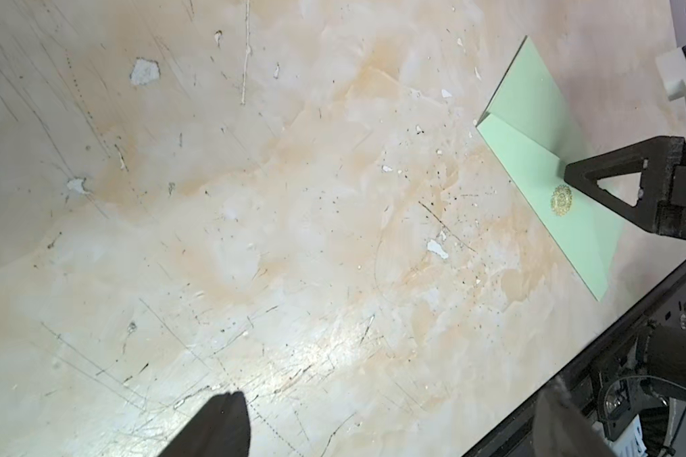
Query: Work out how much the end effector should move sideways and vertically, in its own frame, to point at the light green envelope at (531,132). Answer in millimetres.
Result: Right by 132 mm and down by 67 mm
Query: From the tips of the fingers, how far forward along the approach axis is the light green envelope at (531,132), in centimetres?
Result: 30.4 cm
